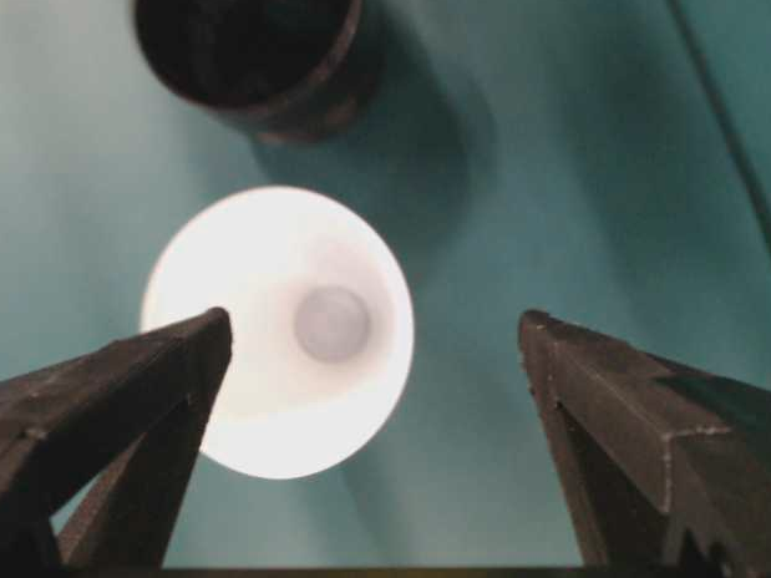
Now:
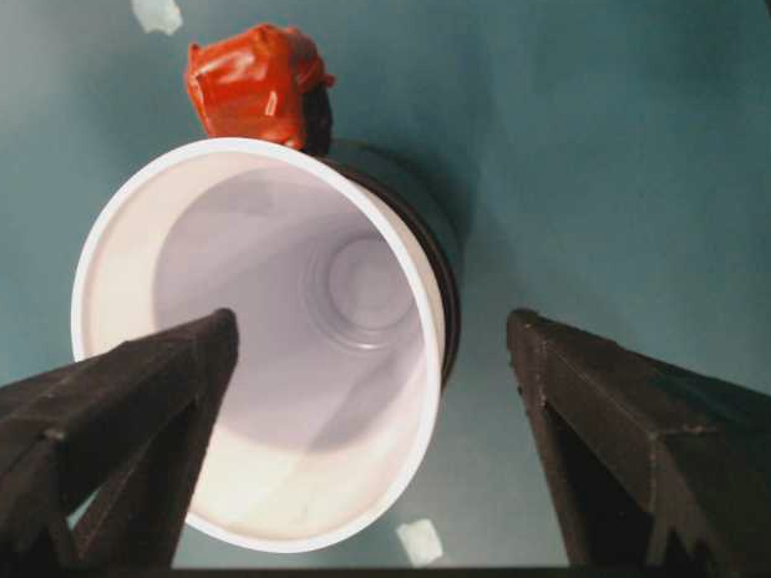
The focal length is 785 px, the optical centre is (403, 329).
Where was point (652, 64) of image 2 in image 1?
out of view
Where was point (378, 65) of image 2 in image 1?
out of view
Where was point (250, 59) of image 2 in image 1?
out of view
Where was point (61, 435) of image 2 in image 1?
on the gripper
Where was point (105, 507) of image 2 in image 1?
on the gripper
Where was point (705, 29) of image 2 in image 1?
out of view
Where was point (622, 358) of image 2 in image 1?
on the gripper
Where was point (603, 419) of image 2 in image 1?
on the gripper
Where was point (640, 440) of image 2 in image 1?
on the gripper
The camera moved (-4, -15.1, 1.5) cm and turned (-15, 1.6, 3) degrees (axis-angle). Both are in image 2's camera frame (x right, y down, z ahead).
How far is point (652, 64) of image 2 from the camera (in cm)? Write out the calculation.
Same point in image 1: out of view, so can't triangulate
Estimated depth ≈ 20.8 cm
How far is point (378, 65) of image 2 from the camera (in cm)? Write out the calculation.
Same point in image 1: out of view, so can't triangulate
Estimated depth ≈ 21.3 cm
